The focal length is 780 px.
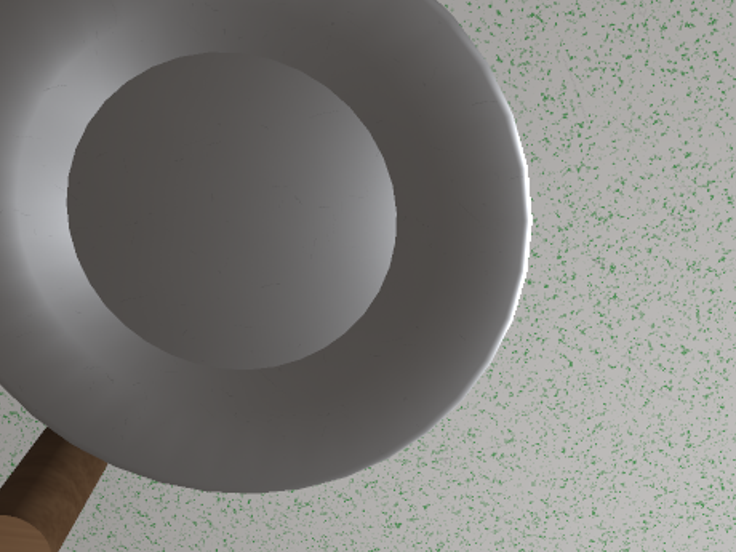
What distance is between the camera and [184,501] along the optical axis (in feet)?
1.14

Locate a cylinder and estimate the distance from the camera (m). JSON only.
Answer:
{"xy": [32, 511], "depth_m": 0.280}

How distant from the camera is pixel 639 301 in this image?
306 mm

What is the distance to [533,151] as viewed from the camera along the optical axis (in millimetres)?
285

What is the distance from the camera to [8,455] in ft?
1.11

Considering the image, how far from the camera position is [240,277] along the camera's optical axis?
0.30 m

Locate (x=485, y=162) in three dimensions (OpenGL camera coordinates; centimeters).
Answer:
(4.1, 4.0, -27.0)

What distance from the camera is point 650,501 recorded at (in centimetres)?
34.0

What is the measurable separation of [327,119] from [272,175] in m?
0.03

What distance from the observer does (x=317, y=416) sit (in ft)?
1.03

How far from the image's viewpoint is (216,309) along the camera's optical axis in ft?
1.01

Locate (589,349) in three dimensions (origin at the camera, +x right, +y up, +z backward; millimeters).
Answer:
(89, -29, -315)

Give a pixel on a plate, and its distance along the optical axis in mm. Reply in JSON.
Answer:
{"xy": [224, 199], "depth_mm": 290}
